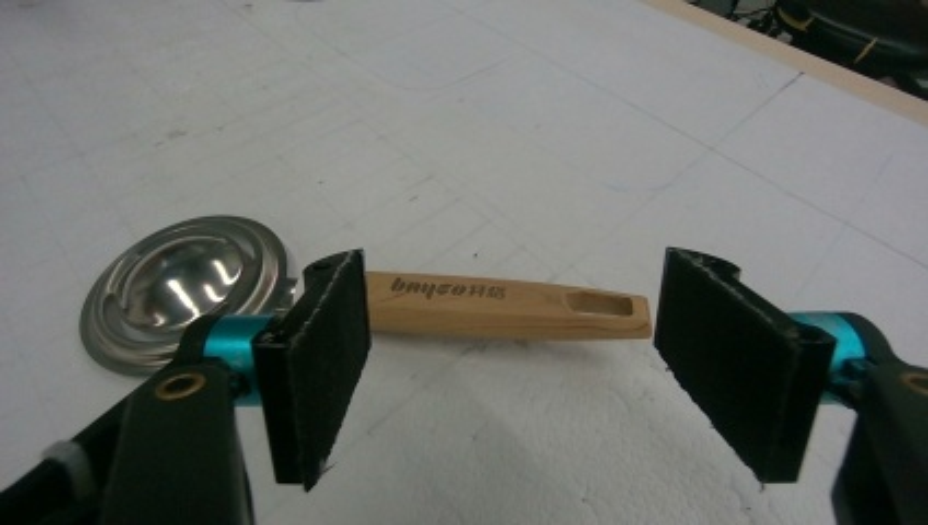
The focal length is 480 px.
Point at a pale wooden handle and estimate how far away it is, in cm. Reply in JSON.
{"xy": [443, 305], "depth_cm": 15.8}
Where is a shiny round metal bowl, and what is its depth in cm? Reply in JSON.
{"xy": [204, 267], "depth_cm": 18.0}
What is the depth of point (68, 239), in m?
0.192
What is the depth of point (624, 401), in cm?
16.3
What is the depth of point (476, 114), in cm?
26.4
